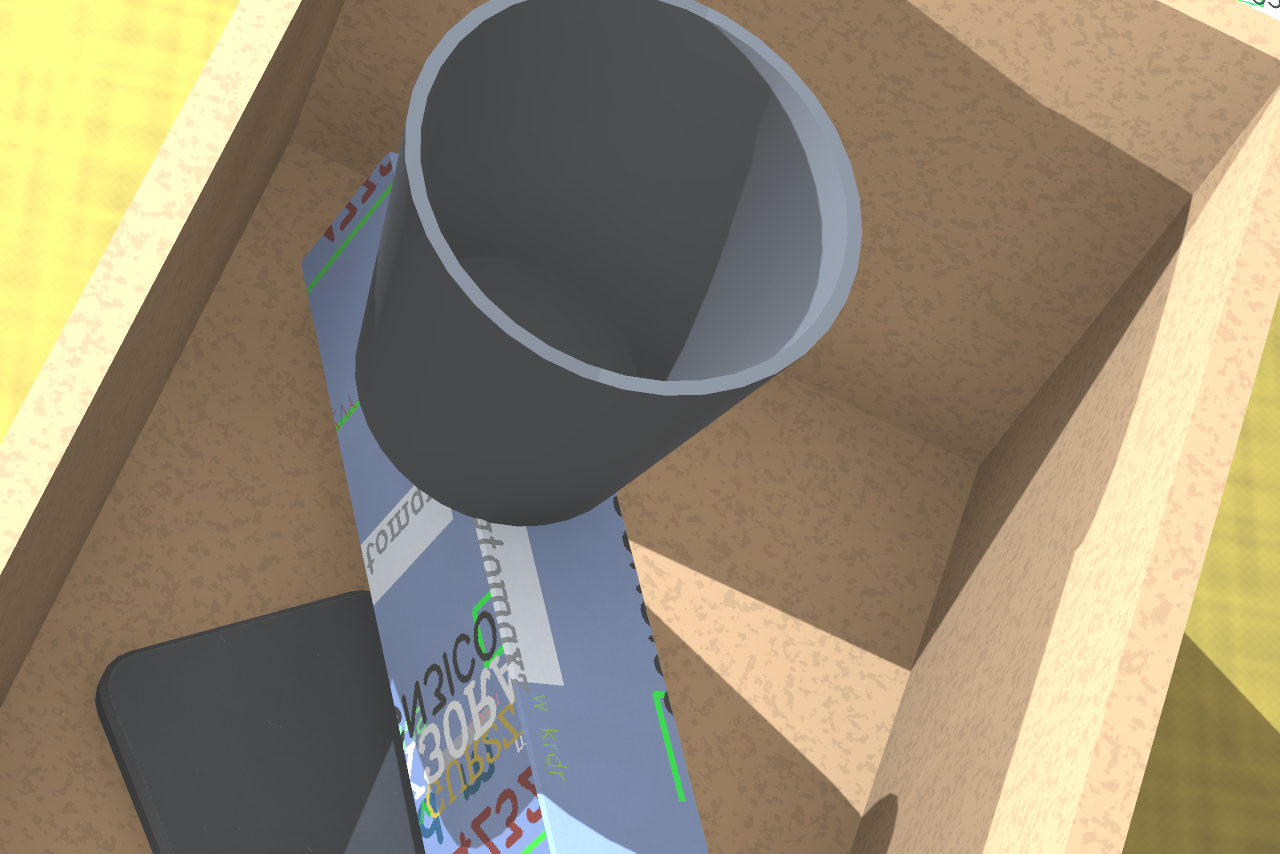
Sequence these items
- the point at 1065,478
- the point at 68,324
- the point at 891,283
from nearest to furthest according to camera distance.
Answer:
the point at 68,324, the point at 1065,478, the point at 891,283

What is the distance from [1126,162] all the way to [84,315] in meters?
0.250

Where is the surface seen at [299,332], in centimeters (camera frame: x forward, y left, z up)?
(80.7, 7.7, 2.1)

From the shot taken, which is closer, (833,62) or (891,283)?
(833,62)

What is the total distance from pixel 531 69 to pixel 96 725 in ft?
0.548

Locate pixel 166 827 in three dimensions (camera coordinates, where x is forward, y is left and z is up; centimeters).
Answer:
(72.8, 9.7, -8.2)

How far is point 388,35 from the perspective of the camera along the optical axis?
2.595ft

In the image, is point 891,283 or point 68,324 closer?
point 68,324

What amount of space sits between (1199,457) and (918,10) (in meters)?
0.128

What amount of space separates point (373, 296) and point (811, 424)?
165 millimetres

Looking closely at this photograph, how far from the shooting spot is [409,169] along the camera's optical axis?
0.657 meters

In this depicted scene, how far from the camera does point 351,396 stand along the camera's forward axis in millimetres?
776

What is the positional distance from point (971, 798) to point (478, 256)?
15.9cm

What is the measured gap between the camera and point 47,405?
1.921 feet

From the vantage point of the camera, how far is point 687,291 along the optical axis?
735 mm

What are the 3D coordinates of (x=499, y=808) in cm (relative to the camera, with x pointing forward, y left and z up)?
(70.5, 2.8, -7.6)

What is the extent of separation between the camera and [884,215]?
2.576ft

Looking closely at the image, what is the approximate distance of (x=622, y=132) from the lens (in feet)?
2.372

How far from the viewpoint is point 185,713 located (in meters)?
0.742

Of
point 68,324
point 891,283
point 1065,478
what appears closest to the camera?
point 68,324

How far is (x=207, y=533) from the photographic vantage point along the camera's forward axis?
2.540 feet

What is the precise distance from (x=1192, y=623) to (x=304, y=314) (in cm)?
22.4

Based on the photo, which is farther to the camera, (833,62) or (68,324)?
(833,62)
